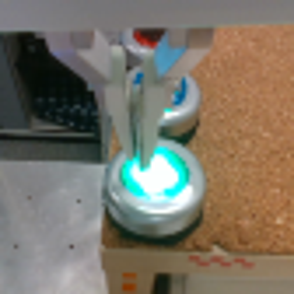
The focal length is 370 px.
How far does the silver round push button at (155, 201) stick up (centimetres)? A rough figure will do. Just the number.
4

